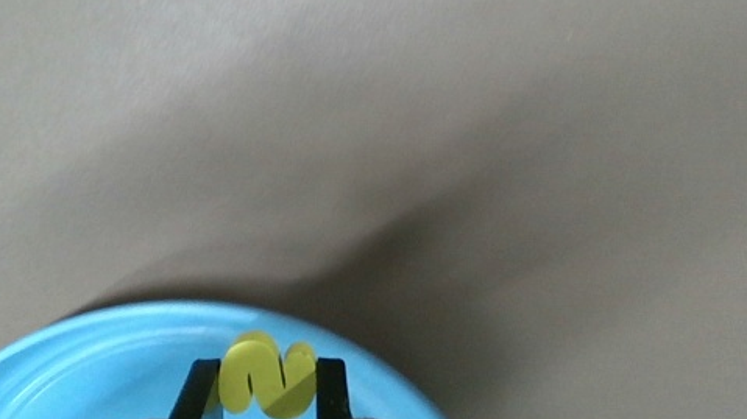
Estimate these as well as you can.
To be in the horizontal centre of the wrist-camera image, the blue plate at 35,408 would need to be nudged to the right.
Taking the blue plate at 35,408 as reference, the yellow letter appears on the right side in the photo.
